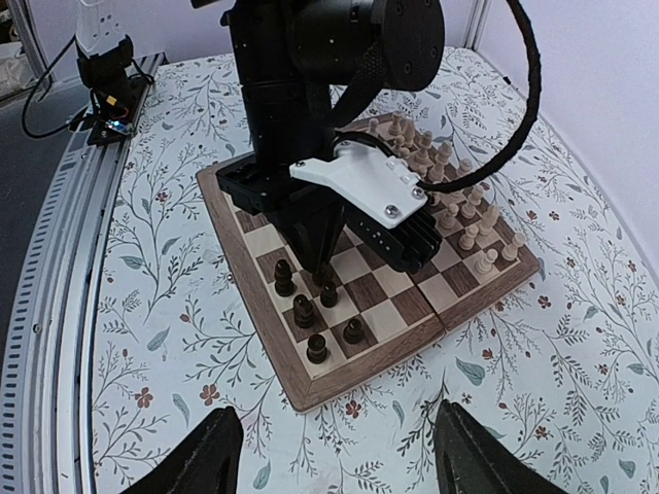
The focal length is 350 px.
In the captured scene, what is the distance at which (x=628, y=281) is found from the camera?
1.156ft

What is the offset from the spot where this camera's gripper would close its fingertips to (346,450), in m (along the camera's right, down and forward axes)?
(0.011, 0.114, 0.158)

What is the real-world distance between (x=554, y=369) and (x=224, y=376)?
318mm

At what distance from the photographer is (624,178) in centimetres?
41.7

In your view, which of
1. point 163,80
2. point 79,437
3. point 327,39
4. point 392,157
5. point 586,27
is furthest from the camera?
point 163,80

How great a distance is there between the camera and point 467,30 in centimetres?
71.8

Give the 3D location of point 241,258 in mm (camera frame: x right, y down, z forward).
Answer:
(-84, 13, 321)

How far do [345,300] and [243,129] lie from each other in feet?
0.994

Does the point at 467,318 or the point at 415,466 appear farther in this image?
the point at 467,318

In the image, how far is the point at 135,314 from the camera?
30.6 cm

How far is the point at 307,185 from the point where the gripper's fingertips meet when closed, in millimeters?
152

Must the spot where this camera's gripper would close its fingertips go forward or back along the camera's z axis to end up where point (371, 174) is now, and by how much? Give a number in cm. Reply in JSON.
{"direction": "forward", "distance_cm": 10.5}

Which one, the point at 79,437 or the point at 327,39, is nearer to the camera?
the point at 327,39

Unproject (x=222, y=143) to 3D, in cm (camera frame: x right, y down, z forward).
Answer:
(-14.7, -13.8, 45.1)

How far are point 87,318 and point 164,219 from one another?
5.62 inches

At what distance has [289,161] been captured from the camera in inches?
8.41

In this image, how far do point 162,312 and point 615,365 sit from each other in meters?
0.489

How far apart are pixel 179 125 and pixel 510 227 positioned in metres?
0.472

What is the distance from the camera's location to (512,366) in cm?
29.3

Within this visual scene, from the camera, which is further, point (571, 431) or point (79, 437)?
point (571, 431)

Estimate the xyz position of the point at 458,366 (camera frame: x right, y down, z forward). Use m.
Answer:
(0.117, 0.112, 0.294)

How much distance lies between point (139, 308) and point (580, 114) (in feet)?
2.344

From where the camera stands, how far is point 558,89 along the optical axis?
1.693 ft

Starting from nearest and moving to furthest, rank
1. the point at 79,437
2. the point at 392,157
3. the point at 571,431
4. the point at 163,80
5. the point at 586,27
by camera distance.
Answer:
1. the point at 392,157
2. the point at 79,437
3. the point at 571,431
4. the point at 586,27
5. the point at 163,80

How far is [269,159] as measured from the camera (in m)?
0.217

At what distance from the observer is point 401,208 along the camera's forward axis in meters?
0.186

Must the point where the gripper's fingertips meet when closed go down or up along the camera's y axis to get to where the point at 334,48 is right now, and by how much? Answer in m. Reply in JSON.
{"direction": "up", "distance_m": 0.141}
